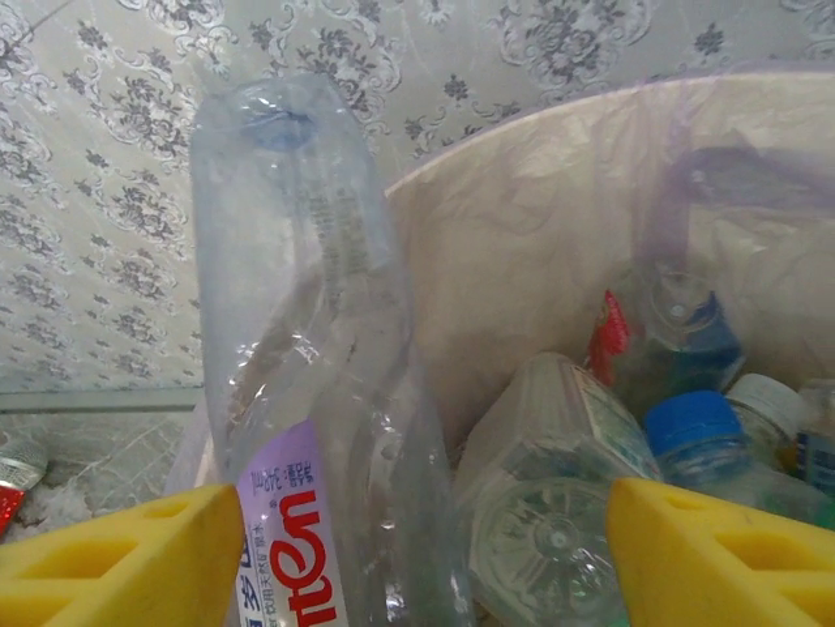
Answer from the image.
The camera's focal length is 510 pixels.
From the wrist camera view, is the blue cap at (690, 425) on the gripper's left side? (yes/no)
no
does the gripper need to shift right to line up with the bin at (522, 197)
(yes/no)
yes
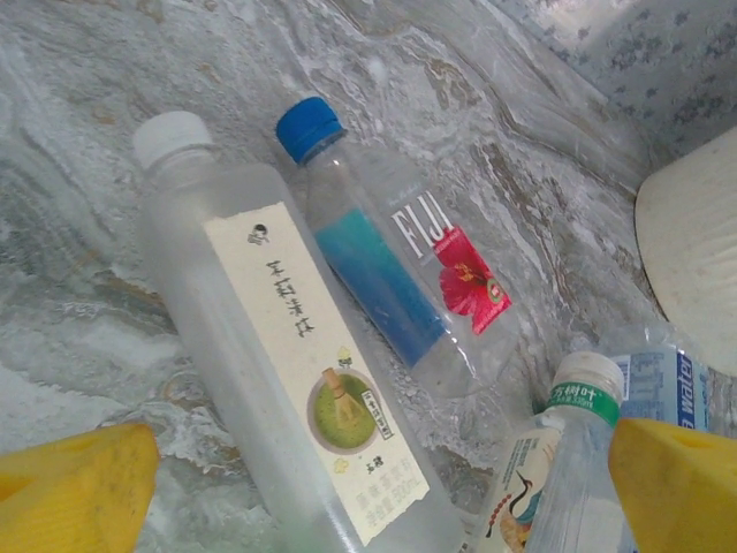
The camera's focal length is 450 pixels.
From the wrist camera view, is the white-capped bottle at (276, 369) on the gripper's left side? (yes/no)
yes
